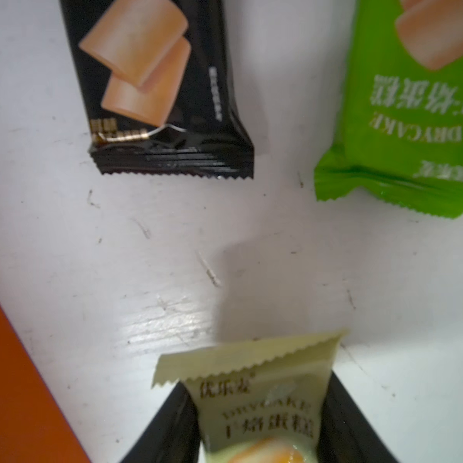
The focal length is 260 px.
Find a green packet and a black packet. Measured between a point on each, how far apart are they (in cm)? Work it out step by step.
Green packet: at (431, 50), depth ~ 7.1 cm
Black packet: at (200, 143), depth ~ 8.0 cm
Offset in the image plane ~ 6.8 cm
Depth offset = 8.0 - 7.1 = 0.9 cm
Total distance = sqrt(offset in the image plane**2 + depth offset**2) = sqrt(6.8**2 + 0.9**2) = 6.9 cm
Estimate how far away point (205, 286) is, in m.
0.101
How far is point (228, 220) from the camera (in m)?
0.095
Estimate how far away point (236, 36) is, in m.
0.081
